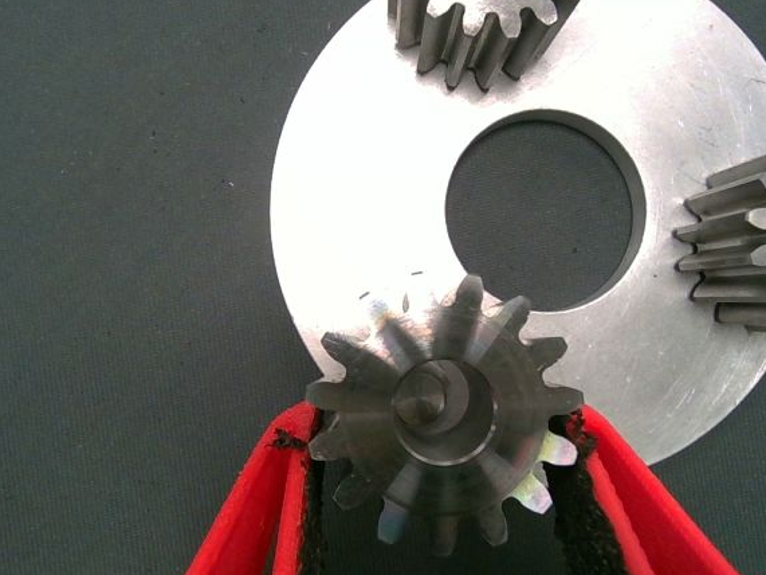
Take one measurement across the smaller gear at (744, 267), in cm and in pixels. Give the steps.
Actual span ≈ 3.8 cm
Endpoints: (744, 164), (744, 323)
Span in pixels = 323 - 164 = 159 px
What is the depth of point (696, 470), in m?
0.140
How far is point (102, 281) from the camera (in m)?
0.137
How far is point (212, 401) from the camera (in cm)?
13.7
